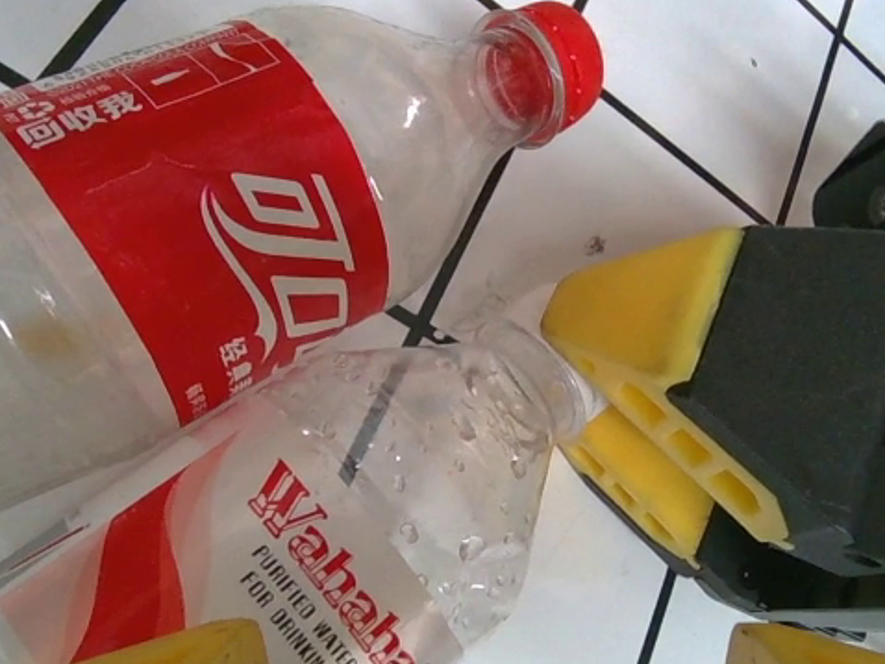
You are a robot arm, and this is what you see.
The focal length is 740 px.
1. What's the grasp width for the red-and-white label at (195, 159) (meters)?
0.045
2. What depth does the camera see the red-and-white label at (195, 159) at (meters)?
0.111
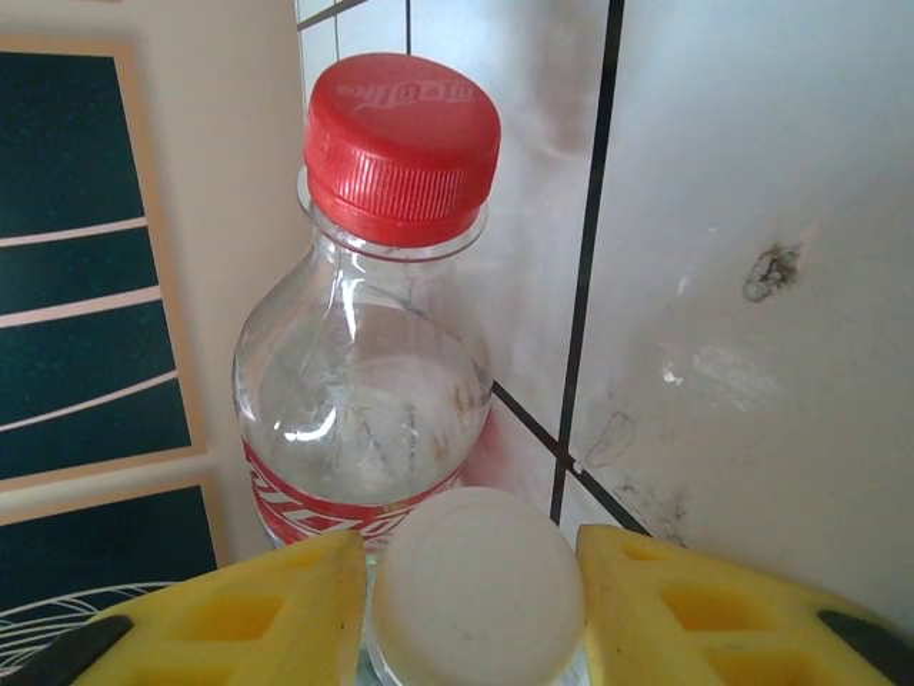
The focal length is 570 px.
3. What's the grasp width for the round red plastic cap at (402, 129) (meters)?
0.028
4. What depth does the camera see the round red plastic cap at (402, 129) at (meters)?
0.078
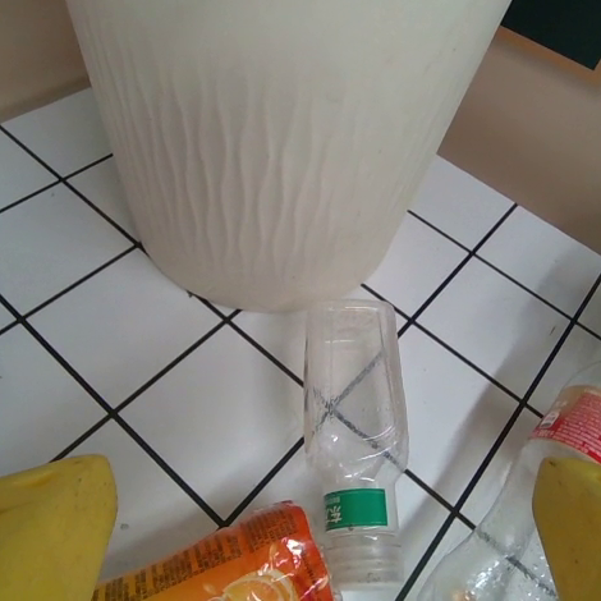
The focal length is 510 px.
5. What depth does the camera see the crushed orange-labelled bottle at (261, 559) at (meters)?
0.229
